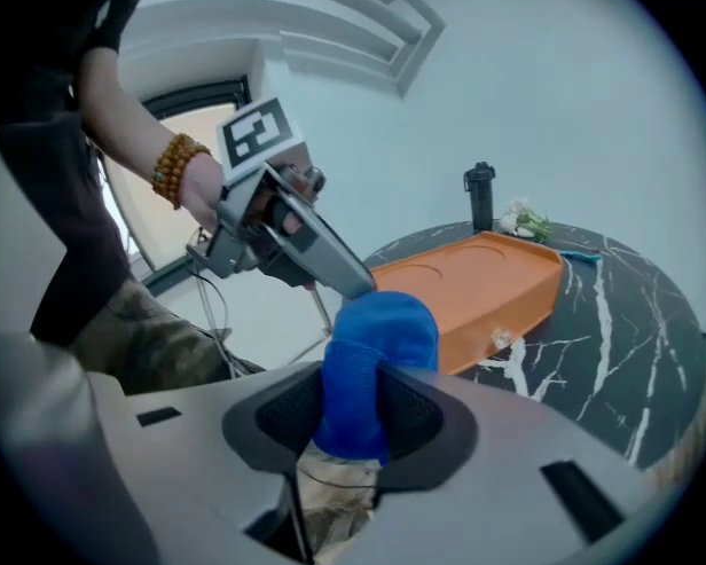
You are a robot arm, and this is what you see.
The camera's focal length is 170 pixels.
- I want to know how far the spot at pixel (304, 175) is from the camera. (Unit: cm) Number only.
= 14.6
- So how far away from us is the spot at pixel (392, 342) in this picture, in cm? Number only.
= 10.1
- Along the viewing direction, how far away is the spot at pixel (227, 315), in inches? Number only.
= 31.8
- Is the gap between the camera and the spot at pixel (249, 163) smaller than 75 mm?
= No
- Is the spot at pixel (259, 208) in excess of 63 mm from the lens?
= Yes
